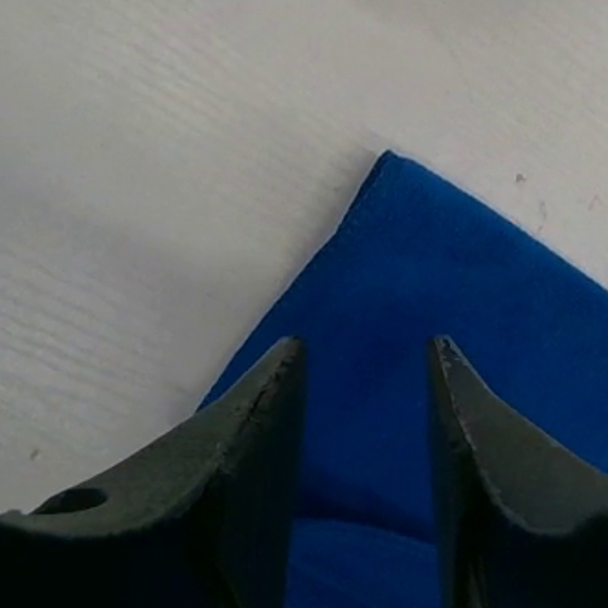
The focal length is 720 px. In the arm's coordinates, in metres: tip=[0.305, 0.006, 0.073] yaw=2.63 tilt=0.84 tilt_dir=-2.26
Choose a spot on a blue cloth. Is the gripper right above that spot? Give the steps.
Blue cloth: at (542, 316)
Spot straight below the gripper: (333, 310)
Offset right in the picture ≈ 0.064 m
Offset up in the picture ≈ -0.003 m
Picture right, in the arm's axes = (cos(yaw), sin(yaw)) = (cos(2.63), sin(2.63)) = (-0.872, 0.490)
Picture up, in the arm's axes = (-sin(yaw), cos(yaw)) = (-0.490, -0.872)
Move = offset right * picture right + offset up * picture up = 0.064 * (-0.872, 0.490) + (-0.003) * (-0.490, -0.872) = (-0.054, 0.034) m
Target = tip + move = (0.305, 0.006) + (-0.054, 0.034) = (0.251, 0.040) m
Distance to move = sqrt((-0.054)^2 + 0.034^2) = 0.064 m
Lined up (within 0.02 m)? 0.064 >= 0.02, so no
